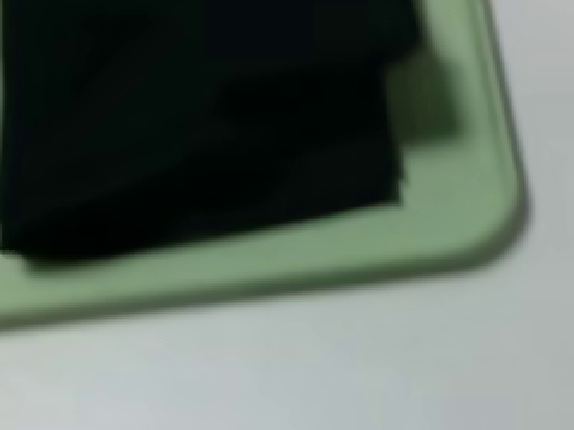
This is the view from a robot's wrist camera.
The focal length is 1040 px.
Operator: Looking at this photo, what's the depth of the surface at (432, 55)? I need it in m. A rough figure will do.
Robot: 0.47 m
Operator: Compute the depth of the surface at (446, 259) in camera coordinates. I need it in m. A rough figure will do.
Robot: 0.41 m
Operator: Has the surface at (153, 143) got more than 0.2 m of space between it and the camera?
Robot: yes
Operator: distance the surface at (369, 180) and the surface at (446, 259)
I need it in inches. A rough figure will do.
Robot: 2 in
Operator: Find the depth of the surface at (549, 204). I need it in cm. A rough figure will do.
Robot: 42 cm
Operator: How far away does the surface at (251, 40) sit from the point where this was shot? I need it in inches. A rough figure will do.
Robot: 16 in
